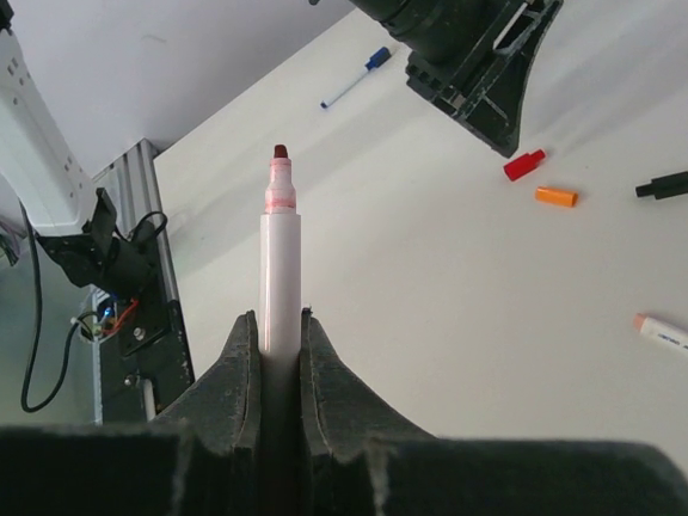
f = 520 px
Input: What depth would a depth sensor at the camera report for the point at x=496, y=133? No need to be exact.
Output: Looks like 17 in.
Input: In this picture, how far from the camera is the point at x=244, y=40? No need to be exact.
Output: 31 in.
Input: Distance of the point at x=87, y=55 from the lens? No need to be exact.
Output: Close to 28 in.
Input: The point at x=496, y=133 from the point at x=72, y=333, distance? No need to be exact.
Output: They're about 22 in apart.
